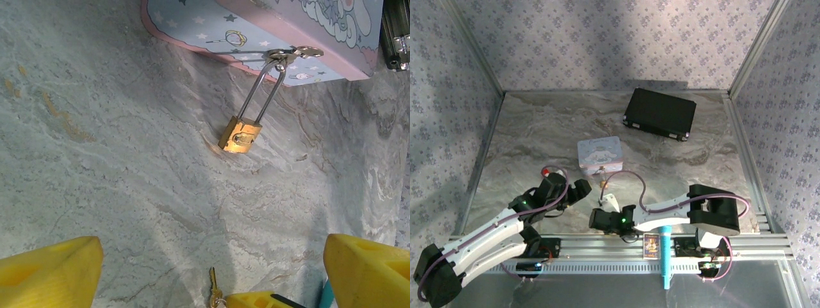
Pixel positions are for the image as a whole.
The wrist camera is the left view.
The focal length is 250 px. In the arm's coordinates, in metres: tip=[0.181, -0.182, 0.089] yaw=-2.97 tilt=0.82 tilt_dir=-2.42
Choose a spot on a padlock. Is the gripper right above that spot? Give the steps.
Padlock: pixel (240, 134)
Where the gripper would land: (124, 206)
Gap right in the image ≈ 0.080 m
Gap up in the image ≈ 0.044 m
Image right, in the arm's axes = (cos(yaw), sin(yaw)) = (cos(-2.97), sin(-2.97)) = (-0.985, -0.171)
Image up, in the arm's axes = (-sin(yaw), cos(yaw)) = (0.171, -0.985)
Move = gap right × image right + gap up × image up = 0.080 × (-0.985, -0.171) + 0.044 × (0.171, -0.985) = (-0.071, -0.057) m
Target = tip + move = (0.181, -0.182) + (-0.071, -0.057) = (0.110, -0.239) m
Length of the move = √((-0.071)² + (-0.057)²) = 0.091 m
Lined up (within 0.02 m)? 0.091 ≥ 0.02, so no
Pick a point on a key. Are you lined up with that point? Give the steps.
Key: pixel (213, 281)
Where the gripper would land: (124, 206)
Gap right in the image ≈ 0.073 m
Gap up in the image ≈ -0.076 m
Image right, in the arm's axes = (cos(yaw), sin(yaw)) = (cos(-2.97), sin(-2.97)) = (-0.985, -0.171)
Image up, in the arm's axes = (-sin(yaw), cos(yaw)) = (0.171, -0.985)
Move = gap right × image right + gap up × image up = 0.073 × (-0.985, -0.171) + (-0.076) × (0.171, -0.985) = (-0.085, 0.062) m
Target = tip + move = (0.181, -0.182) + (-0.085, 0.062) = (0.096, -0.120) m
Length of the move = √((-0.085)² + 0.062²) = 0.105 m
Lined up (within 0.02 m)? 0.105 ≥ 0.02, so no
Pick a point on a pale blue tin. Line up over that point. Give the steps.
Pale blue tin: pixel (269, 26)
Where the gripper would land: (124, 206)
Gap right in the image ≈ 0.048 m
Gap up in the image ≈ 0.097 m
Image right, in the arm's axes = (cos(yaw), sin(yaw)) = (cos(-2.97), sin(-2.97)) = (-0.985, -0.171)
Image up, in the arm's axes = (-sin(yaw), cos(yaw)) = (0.171, -0.985)
Move = gap right × image right + gap up × image up = 0.048 × (-0.985, -0.171) + 0.097 × (0.171, -0.985) = (-0.031, -0.104) m
Target = tip + move = (0.181, -0.182) + (-0.031, -0.104) = (0.150, -0.286) m
Length of the move = √((-0.031)² + (-0.104)²) = 0.109 m
Lined up before moving (within 0.02 m)? 0.109 ≥ 0.02, so no
